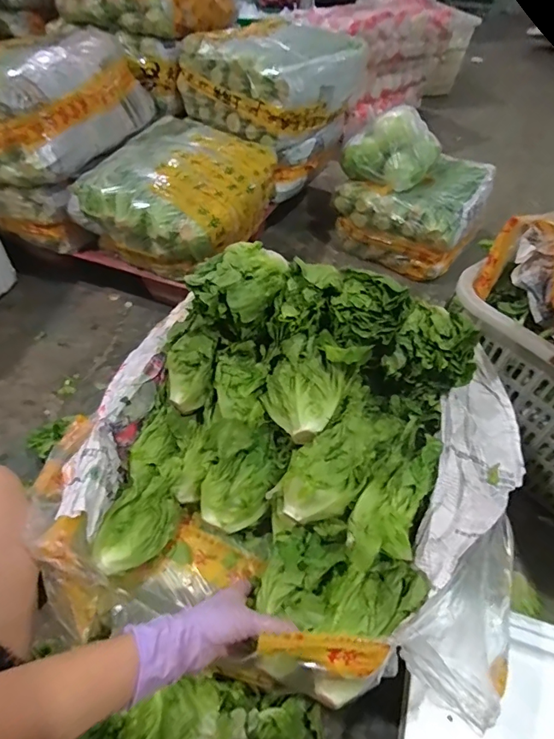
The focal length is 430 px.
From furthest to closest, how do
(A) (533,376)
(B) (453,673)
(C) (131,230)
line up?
1. (C) (131,230)
2. (A) (533,376)
3. (B) (453,673)

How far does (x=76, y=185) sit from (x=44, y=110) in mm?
168

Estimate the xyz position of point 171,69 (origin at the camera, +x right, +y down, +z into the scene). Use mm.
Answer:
(-327, -932, 1336)

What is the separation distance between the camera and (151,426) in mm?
641

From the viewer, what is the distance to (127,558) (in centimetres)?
54.5

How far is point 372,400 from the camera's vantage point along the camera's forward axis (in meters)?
0.616

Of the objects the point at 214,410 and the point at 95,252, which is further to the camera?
the point at 95,252

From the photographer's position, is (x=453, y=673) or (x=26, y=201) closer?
(x=453, y=673)

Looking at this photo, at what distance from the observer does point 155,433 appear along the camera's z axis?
2.068 ft

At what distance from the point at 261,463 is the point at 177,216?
0.673 meters

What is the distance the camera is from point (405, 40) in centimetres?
204.5

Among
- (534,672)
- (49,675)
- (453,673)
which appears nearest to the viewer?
(49,675)

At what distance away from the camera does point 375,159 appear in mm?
1413

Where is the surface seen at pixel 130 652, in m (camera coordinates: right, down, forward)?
(-0.126, 0.243, 0.369)

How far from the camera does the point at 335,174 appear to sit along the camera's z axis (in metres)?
2.083

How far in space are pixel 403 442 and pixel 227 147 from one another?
96.8 cm

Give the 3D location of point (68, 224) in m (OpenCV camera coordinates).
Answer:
(-0.563, -0.391, 1.156)

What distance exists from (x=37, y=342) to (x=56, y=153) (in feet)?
1.572

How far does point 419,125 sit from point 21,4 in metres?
1.362

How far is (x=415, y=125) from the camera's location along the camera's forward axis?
1.391 m

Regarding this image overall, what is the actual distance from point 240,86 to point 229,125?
4.51 inches

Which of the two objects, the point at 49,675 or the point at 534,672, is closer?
the point at 49,675

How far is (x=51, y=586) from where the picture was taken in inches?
20.42
